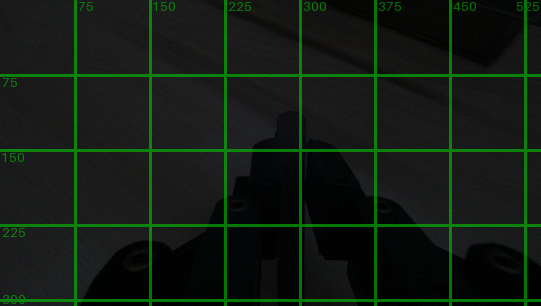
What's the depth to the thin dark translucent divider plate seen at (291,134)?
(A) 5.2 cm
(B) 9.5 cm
B
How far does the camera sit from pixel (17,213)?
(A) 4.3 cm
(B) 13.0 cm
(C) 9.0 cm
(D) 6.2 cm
B
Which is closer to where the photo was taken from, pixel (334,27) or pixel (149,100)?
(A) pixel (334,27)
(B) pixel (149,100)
B
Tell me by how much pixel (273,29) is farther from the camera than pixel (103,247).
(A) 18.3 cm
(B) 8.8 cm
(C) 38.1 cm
B
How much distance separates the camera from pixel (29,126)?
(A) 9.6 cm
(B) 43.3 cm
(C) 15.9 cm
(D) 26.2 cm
C
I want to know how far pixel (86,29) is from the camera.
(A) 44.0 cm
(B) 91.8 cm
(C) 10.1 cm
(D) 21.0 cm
D
